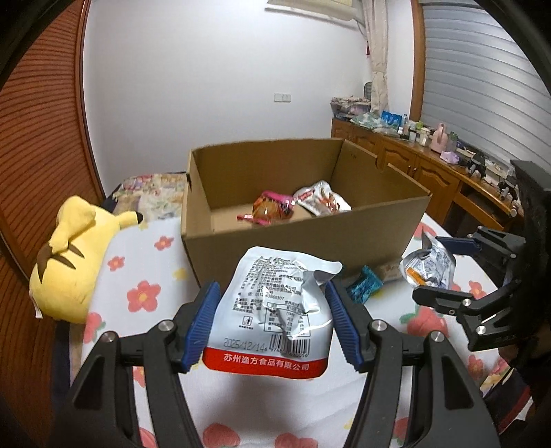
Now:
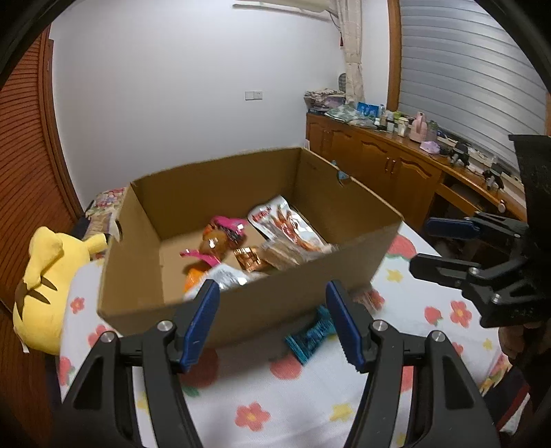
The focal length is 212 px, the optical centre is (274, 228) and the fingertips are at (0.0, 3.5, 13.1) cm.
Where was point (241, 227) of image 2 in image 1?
[290, 202]
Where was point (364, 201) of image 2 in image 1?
[398, 183]
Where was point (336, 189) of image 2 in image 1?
[373, 174]
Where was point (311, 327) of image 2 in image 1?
[358, 284]
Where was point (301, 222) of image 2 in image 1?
[342, 203]
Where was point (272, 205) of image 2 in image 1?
[316, 187]
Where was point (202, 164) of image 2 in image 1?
[258, 143]
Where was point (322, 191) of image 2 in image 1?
[360, 177]
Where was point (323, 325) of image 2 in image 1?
[368, 284]
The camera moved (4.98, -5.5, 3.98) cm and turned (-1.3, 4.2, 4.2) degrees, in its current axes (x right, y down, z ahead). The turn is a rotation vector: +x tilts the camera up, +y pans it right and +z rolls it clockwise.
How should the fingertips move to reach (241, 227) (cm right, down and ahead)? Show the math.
Match in image 1: (290, 202)
Lens distortion: small
With the camera's turn undone = (290, 202) rotated by (1.3, -4.2, -4.2) degrees = (272, 197)
Parallax in x = 272 - 241 = 31 px
Pixels from centre = 272 - 274 = -2 px
Depth = (focal length · move right - pixels from centre · move ahead) / parallax = (212 · 4.98 - (-2) · 3.98) / 31 = (1055.76 - (-7.96)) / 31 = 1063.72 / 31 = 34.3 cm
Right of the camera = (x - centre x) · depth / focal length = (241 - 274) · 34.3 / 212 = -5.3 cm
Down from the camera = (y - centre y) · depth / focal length = (227 - 228) · 34.3 / 212 = -0.2 cm
From the fingertips = (right, down, depth) - fingertips = (-5.3, -0.2, 34.3) - (0.0, 3.5, 13.1) = (-5.3, -3.7, 21.2) cm
Between the fingers? no
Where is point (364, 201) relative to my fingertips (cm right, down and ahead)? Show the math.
Match in image 1: (398, 183)
Lens distortion: too large to triangulate
Depth by eye ≈ 25.3 cm
Right of the camera ≈ 11.6 cm
Down from the camera ≈ -3.5 cm
From the fingertips = (right, down, depth) - fingertips = (11.6, -3.5, 25.3) - (0.0, 3.5, 13.1) = (11.6, -7.0, 12.2) cm
Between the fingers? no
